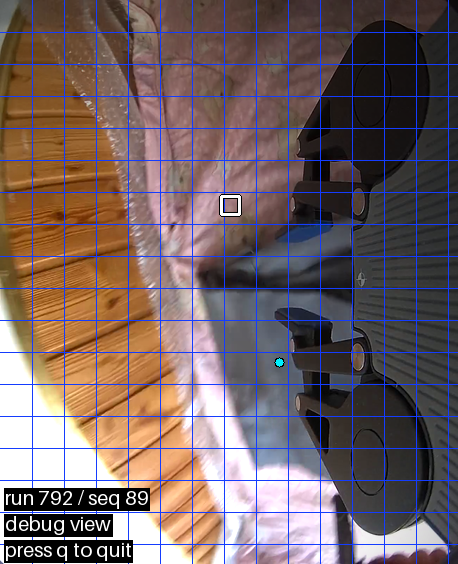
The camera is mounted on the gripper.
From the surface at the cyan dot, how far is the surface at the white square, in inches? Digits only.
6.4
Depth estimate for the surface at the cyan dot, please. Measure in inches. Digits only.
8.9
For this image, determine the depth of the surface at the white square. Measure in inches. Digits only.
10.3
